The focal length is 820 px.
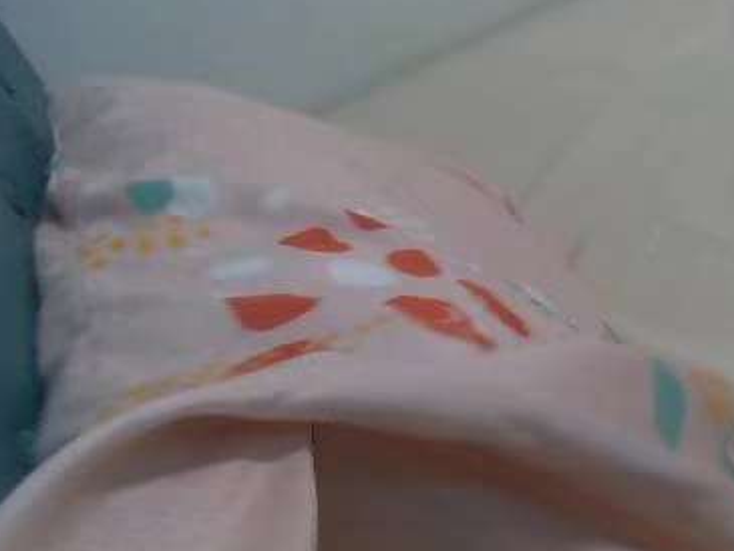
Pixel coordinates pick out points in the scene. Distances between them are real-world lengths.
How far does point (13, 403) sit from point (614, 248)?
46.7cm

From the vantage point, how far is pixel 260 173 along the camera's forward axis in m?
0.374

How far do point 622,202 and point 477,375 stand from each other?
1.782 ft

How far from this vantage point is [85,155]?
1.461ft

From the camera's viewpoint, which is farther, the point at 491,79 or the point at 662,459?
the point at 491,79

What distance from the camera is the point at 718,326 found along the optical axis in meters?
0.530

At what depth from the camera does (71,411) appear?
235 mm

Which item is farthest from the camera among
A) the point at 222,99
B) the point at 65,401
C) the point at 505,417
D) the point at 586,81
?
the point at 586,81

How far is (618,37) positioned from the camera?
87.8 centimetres

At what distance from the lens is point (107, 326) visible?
0.271m

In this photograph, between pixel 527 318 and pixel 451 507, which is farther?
pixel 527 318

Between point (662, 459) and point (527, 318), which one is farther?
point (527, 318)

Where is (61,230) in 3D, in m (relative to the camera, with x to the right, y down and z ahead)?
(-0.135, -0.020, 0.388)

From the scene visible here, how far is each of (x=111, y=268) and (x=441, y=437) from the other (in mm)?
193

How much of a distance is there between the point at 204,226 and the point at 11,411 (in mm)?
99

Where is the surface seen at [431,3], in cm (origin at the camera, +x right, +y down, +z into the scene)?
(7.4, -30.3, 91.9)

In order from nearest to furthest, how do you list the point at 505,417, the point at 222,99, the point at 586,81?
the point at 505,417, the point at 222,99, the point at 586,81

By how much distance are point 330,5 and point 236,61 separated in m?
0.116

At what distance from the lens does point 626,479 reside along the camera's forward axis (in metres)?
0.163

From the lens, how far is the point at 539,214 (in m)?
0.687

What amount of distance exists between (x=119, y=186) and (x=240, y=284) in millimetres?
135

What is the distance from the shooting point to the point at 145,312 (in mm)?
268

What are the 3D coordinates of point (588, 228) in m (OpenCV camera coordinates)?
(0.181, -0.039, 0.654)
